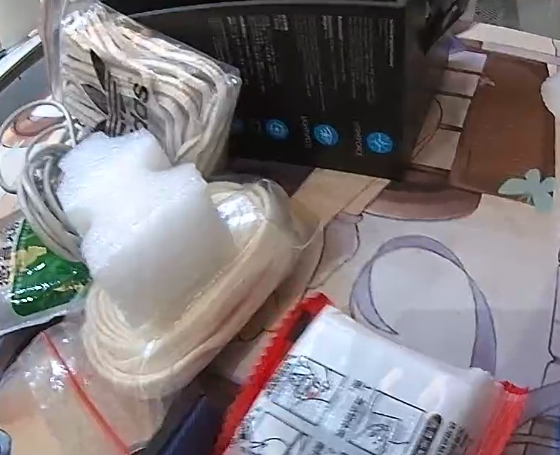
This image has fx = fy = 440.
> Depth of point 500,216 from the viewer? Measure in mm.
It's about 150 millimetres away.
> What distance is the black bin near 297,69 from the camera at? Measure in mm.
The black bin near 297,69 sits about 153 millimetres away.
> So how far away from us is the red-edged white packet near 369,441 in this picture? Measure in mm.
It's about 85 millimetres away.
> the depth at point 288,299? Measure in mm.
About 145 millimetres.
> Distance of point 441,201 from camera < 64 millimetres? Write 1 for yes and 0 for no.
0
